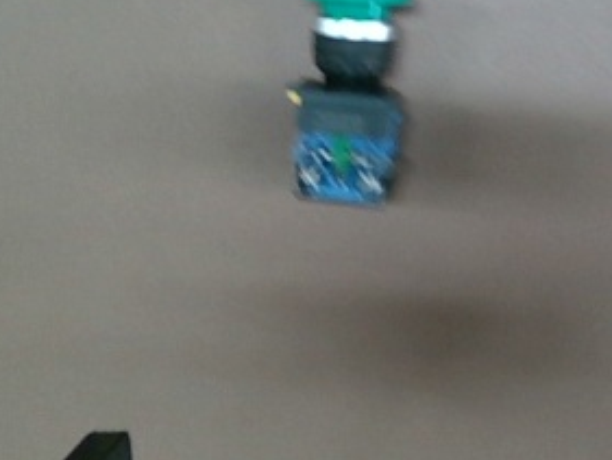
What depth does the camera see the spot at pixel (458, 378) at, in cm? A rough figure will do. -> The spot at pixel (458, 378) sits about 34 centimetres away.
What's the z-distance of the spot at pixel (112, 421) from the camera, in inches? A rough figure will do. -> The camera is 15 inches from the spot at pixel (112, 421).
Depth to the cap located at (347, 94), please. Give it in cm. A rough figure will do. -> Its depth is about 30 centimetres.
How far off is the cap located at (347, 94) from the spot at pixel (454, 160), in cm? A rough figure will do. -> They're about 5 centimetres apart.
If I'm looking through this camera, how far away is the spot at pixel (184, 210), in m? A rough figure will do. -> About 0.35 metres.
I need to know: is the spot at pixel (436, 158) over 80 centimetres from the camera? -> no
